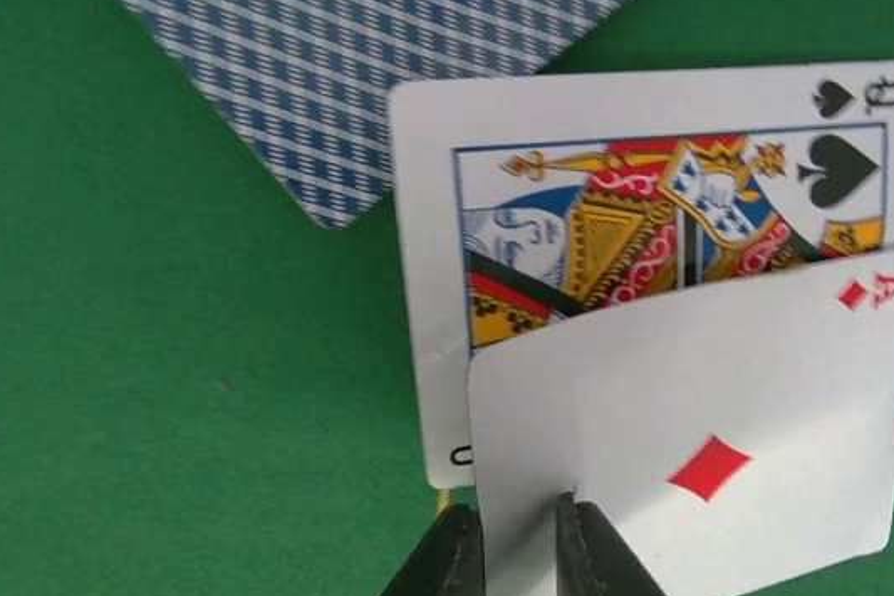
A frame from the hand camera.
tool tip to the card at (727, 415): 4 centimetres
